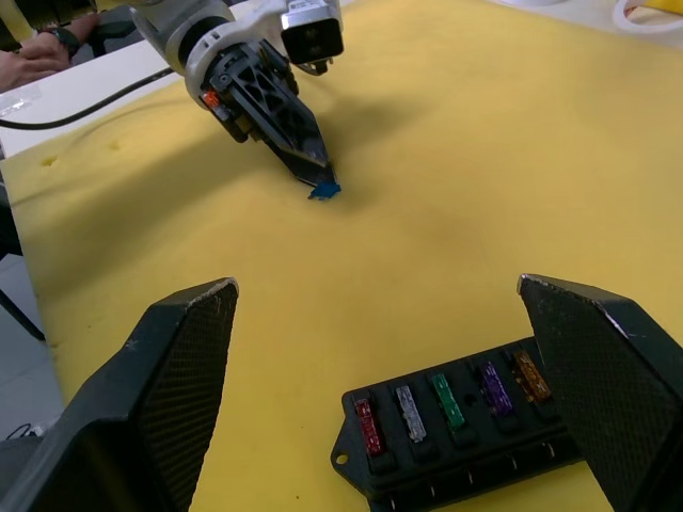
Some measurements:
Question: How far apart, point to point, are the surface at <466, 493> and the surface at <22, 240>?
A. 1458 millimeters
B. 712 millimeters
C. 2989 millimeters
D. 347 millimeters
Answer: D. 347 millimeters

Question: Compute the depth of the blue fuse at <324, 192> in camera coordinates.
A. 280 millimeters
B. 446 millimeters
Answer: A. 280 millimeters

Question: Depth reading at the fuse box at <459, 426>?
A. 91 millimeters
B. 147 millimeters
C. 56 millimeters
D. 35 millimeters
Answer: B. 147 millimeters

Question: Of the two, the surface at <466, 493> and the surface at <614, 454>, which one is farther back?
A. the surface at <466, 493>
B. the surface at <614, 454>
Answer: A. the surface at <466, 493>

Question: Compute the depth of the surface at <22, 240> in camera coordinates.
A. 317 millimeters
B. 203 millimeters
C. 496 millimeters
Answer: A. 317 millimeters

